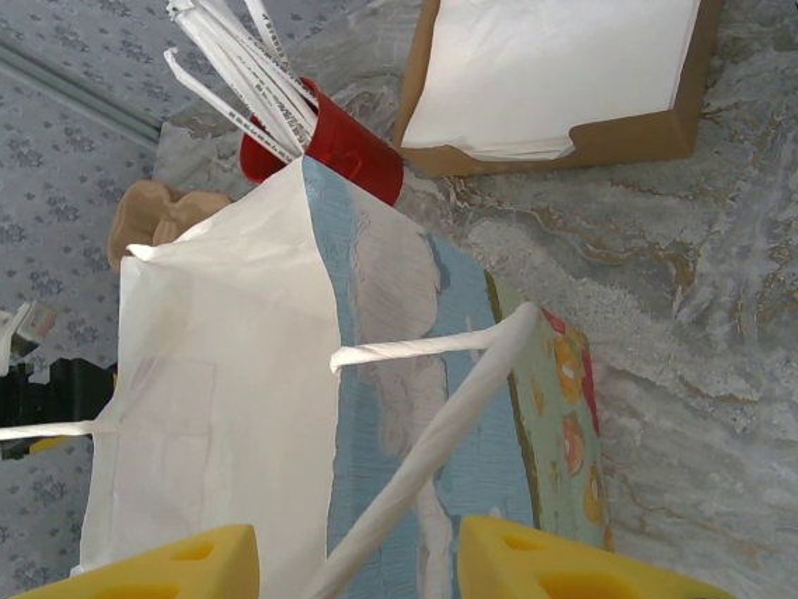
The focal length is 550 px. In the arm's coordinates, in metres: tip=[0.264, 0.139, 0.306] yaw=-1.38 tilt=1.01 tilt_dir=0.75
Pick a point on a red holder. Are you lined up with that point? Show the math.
Red holder: at (344, 146)
Spot straight below the gripper: (696, 537)
Gap right in the image ≈ -0.171 m
Gap up in the image ≈ 0.302 m
Image right, in the arm's axes = (cos(yaw), sin(yaw)) = (cos(-1.38), sin(-1.38)) = (0.190, -0.982)
Image up, in the arm's axes = (-sin(yaw), cos(yaw)) = (0.982, 0.190)
Move = gap right × image right + gap up × image up = -0.171 × (0.190, -0.982) + 0.302 × (0.982, 0.190) = (0.264, 0.225) m
Goal = tip + move = (0.264, 0.139) + (0.264, 0.225) = (0.528, 0.364) m
Length of the move = √(0.264² + 0.225²) = 0.347 m
Lined up (within 0.02 m)? 0.347 ≥ 0.02, so no
